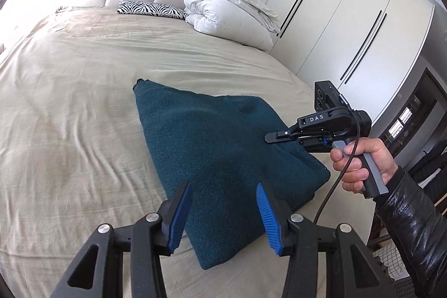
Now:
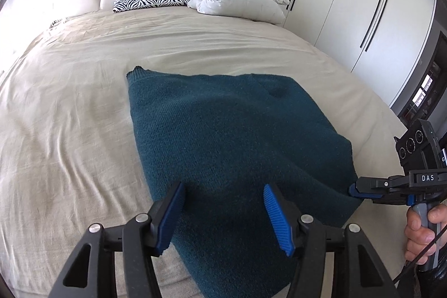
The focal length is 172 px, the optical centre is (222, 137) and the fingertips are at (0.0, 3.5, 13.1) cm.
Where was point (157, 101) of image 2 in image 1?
[160, 109]
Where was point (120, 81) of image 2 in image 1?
[129, 88]
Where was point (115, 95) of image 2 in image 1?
[126, 99]
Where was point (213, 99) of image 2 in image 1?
[201, 113]
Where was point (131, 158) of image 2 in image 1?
[141, 150]
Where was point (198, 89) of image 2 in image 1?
[189, 103]
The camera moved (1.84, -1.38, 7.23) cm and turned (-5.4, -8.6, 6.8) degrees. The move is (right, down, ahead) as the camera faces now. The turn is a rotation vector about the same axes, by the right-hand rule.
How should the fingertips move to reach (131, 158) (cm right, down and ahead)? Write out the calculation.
Same point in image 1: (141, 150)
Lens distortion: large, but it mostly cancels out here
With the camera's turn undone = (141, 150) rotated by (5.4, 8.6, -6.8) degrees = (172, 141)
Shift in x = 172 − 131 = 41 px
Pixels from centre = 172 − 222 = -50 px
Depth = (focal length × move right − pixels from centre × move ahead) / shift = (172 × 1.84 − (-50) × 7.23) / 41 = (316.48 − (-361.5)) / 41 = 677.98 / 41 = 16.5 cm
Right of the camera ≈ -9.8 cm
Down from the camera ≈ 2.3 cm
From the fingertips = (right, down, depth) − fingertips = (-9.8, 2.3, 16.5) − (0.0, 3.5, 13.1) = (-9.8, -1.2, 3.4) cm
Between the fingers? no
